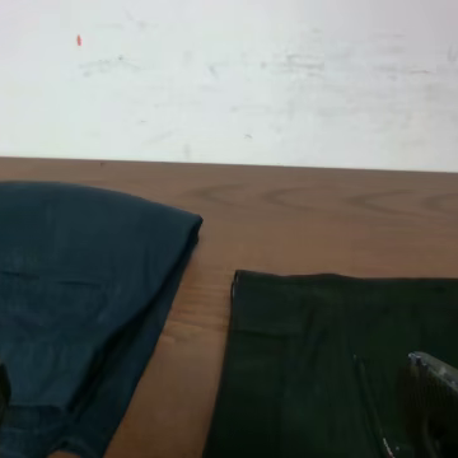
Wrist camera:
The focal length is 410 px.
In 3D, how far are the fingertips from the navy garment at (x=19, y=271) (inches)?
Something like 10.4 in.
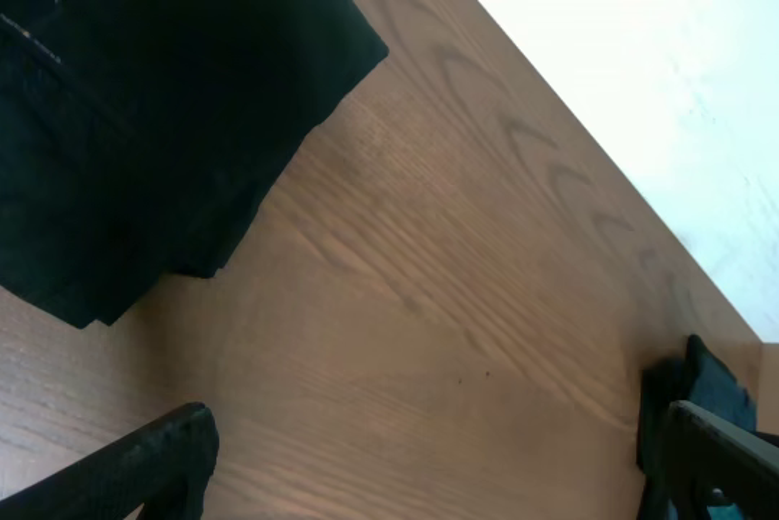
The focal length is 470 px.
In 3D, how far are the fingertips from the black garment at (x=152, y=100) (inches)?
Something like 9.4 in.
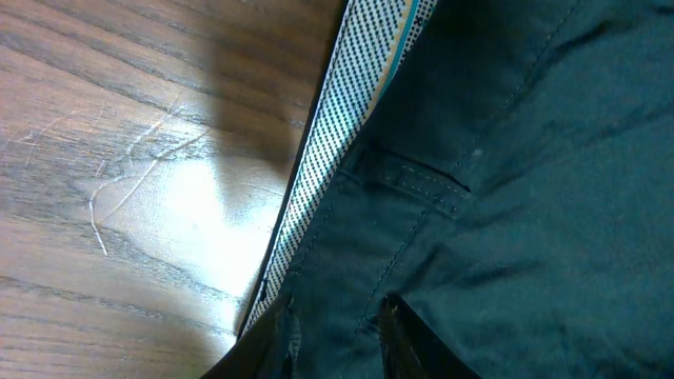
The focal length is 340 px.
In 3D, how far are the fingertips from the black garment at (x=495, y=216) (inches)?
Something like 3.3 in.
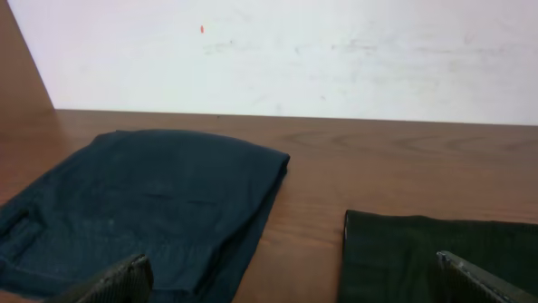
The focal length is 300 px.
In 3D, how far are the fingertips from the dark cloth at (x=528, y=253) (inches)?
Something like 12.7 in.
